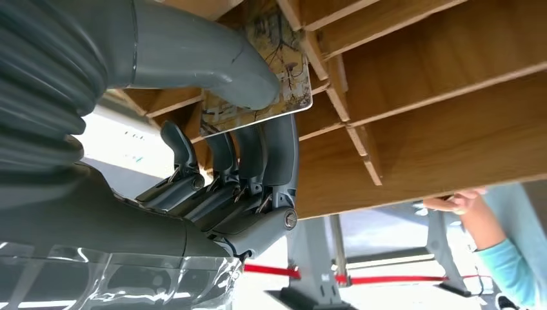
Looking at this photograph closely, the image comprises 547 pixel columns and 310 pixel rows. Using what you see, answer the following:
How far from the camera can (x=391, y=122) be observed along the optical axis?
188 mm

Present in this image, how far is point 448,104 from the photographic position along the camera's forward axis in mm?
168

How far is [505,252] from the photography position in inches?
25.55

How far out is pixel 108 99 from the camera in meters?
0.27

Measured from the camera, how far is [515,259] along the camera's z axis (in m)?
0.65

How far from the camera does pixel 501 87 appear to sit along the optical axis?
0.15 metres

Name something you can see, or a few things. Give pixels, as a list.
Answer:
- printed card [291, 79]
